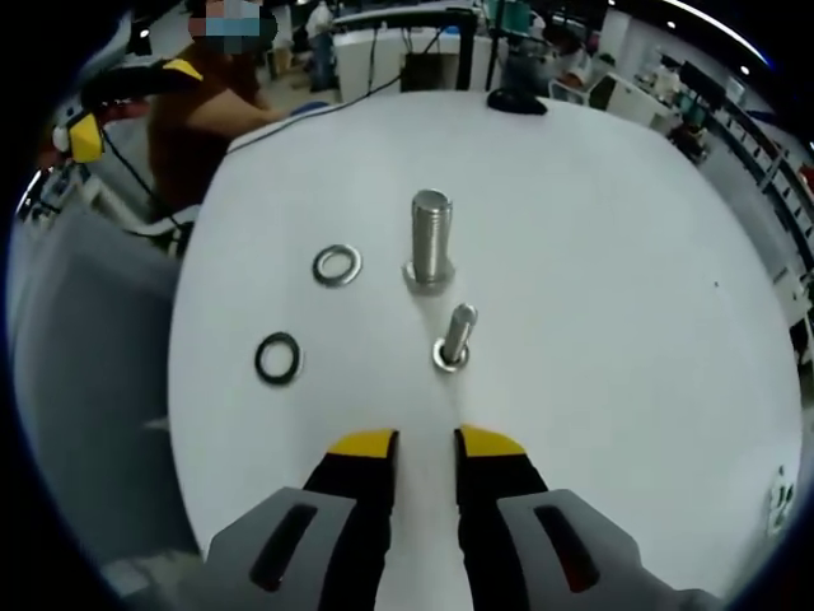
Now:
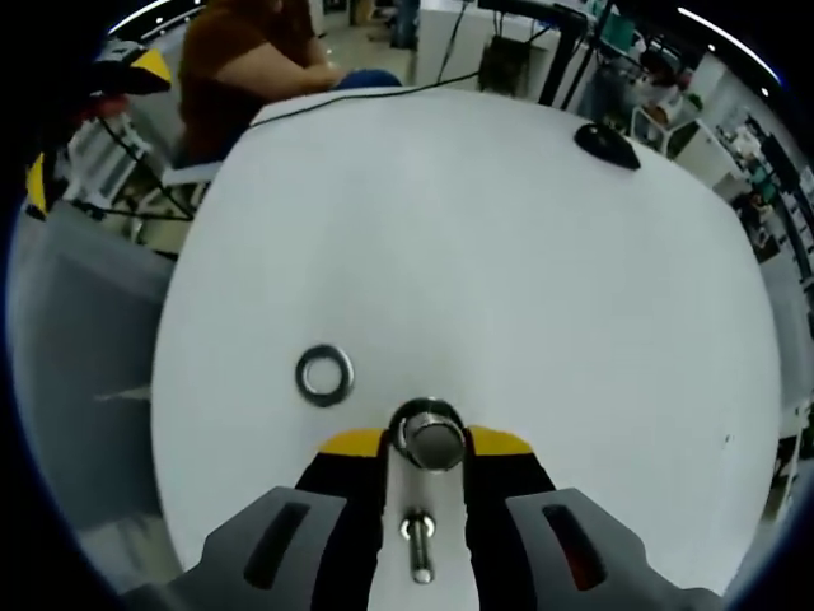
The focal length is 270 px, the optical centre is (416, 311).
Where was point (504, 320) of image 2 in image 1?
[464, 205]
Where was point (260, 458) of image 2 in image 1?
[286, 357]
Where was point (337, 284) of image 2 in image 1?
[334, 213]
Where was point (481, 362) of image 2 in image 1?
[456, 230]
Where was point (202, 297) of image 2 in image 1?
[218, 259]
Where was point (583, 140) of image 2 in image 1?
[495, 103]
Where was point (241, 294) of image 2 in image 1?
[254, 244]
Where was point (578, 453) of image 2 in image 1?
[568, 282]
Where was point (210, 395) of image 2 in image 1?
[232, 324]
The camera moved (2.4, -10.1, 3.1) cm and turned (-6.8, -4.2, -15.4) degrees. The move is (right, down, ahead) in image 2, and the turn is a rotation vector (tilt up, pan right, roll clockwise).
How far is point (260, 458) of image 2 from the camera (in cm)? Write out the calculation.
In image 1: (286, 357)
Lens distortion: too large to triangulate
Depth: about 12.7 cm
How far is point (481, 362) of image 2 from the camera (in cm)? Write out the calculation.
In image 1: (456, 230)
Lens distortion: small
Without the rotation = (456, 230) rotated by (6.8, 4.2, 15.4) degrees = (504, 210)
Parallax in y = 210 - 362 = -152 px
Pixels from centre = 210 - 311 = -101 px
Depth = (focal length * move down - pixels from centre * move ahead) / parallax = (270 * (-10.1) - (-101) * 3.1) / (-152) = (-2727 - (-313.1)) / (-152) = -2413.9 / (-152) = 15.9 cm
